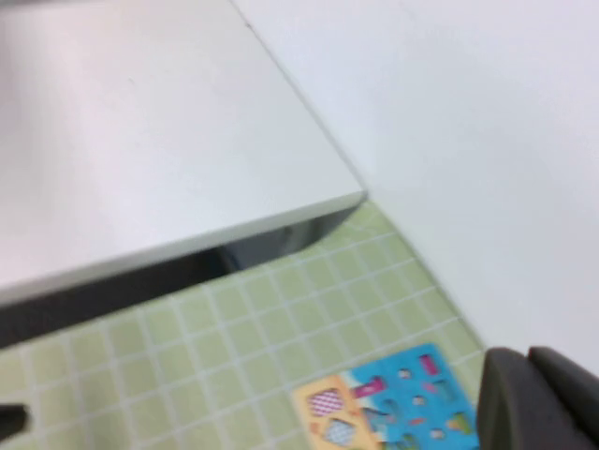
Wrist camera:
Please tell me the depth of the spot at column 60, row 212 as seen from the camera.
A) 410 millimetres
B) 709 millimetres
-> B
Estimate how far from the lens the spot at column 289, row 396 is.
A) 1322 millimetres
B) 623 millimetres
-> B
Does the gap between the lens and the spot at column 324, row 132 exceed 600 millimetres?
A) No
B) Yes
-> B
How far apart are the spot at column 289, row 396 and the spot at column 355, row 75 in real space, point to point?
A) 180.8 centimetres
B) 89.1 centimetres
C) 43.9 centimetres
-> C
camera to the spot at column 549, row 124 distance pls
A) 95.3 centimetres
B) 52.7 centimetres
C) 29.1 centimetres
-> B
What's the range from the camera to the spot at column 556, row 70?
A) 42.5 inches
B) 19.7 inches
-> B
